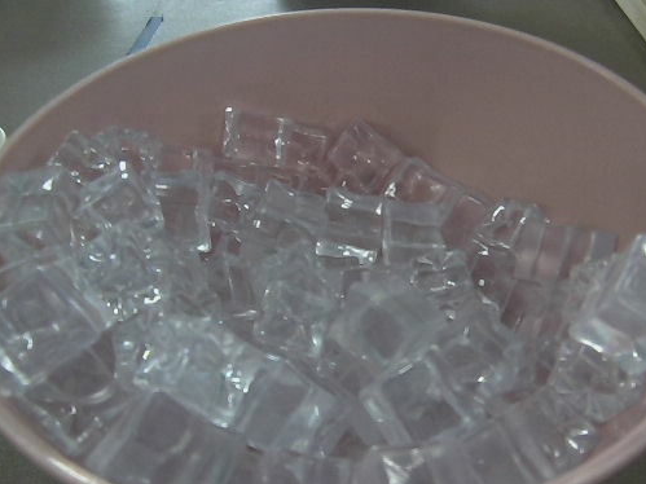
Say the depth of the spot at (545,264).
(1) 130 mm
(2) 200 mm
Answer:
(2)
Which is the closer of the two, the spot at (295,132) or the spot at (587,243)?
(1) the spot at (587,243)
(2) the spot at (295,132)
Answer:
(1)
Please report the distance between the lens and the spot at (348,175).
(1) 156 mm
(2) 249 mm
(3) 62 mm
(4) 98 mm
Answer:
(2)
Does the spot at (570,83) or the spot at (436,435) sit farther from the camera?
(1) the spot at (436,435)
(2) the spot at (570,83)
Answer:
(2)
Report the depth value at the spot at (228,9).
(1) 276 mm
(2) 476 mm
Answer:
(2)
What's the distance between the spot at (348,175) and the spot at (436,435)?
(1) 129 mm
(2) 59 mm
Answer:
(1)
